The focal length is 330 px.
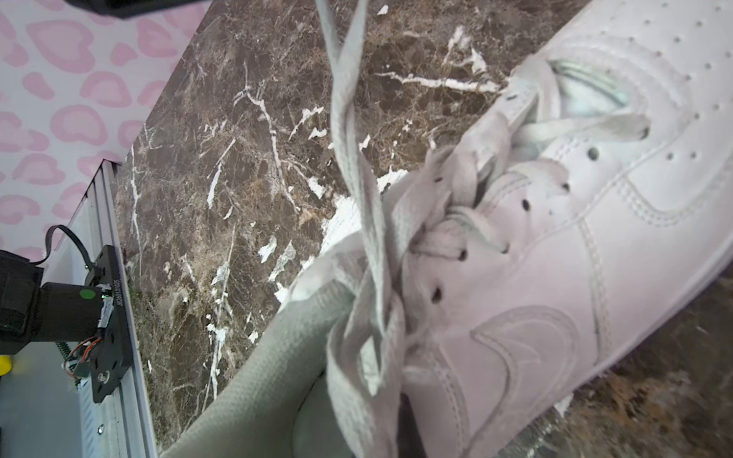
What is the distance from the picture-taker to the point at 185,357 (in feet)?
1.07

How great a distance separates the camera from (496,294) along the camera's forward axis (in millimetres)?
94

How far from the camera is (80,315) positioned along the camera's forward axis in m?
0.41

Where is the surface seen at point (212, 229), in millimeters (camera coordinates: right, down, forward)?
(-159, 1, 355)

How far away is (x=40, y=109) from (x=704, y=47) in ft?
2.57

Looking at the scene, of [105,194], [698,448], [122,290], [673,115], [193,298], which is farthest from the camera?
[105,194]

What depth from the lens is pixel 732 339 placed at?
0.11m

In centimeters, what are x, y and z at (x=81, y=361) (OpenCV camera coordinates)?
(-34.1, 15.0, 42.1)

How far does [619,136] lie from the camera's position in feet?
0.30

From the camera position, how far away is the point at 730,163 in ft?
0.30

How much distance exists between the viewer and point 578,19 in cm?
11.5

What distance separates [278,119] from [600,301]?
1.009 feet

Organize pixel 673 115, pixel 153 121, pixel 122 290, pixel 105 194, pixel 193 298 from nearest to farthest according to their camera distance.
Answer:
pixel 673 115
pixel 193 298
pixel 122 290
pixel 153 121
pixel 105 194

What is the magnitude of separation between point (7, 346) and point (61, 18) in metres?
0.44

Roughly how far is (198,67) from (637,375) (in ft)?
1.86

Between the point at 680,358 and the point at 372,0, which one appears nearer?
the point at 680,358

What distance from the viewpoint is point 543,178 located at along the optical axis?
0.311ft

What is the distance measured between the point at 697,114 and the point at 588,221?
42 millimetres

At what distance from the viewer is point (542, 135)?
0.10 meters

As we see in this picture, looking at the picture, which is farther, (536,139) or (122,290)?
(122,290)

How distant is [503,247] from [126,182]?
0.62 m

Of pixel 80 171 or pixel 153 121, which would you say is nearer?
pixel 153 121

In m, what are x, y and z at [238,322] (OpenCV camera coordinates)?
(-0.108, 0.075, 0.292)
